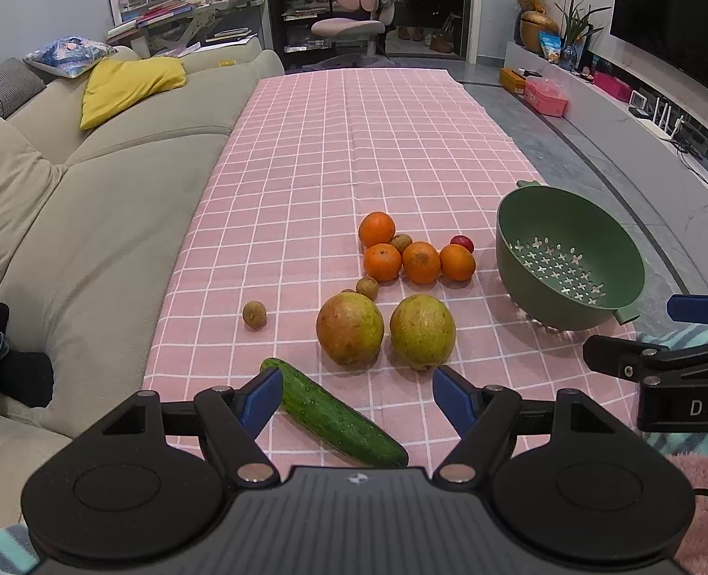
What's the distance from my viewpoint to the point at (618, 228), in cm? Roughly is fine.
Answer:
~34 cm
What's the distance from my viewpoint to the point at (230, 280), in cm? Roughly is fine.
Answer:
~41 cm
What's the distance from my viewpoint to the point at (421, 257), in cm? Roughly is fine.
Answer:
~36 cm
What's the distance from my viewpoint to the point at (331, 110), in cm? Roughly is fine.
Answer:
~73 cm
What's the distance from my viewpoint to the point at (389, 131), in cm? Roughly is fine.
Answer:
~64 cm
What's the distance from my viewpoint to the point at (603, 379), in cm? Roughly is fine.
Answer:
~30 cm
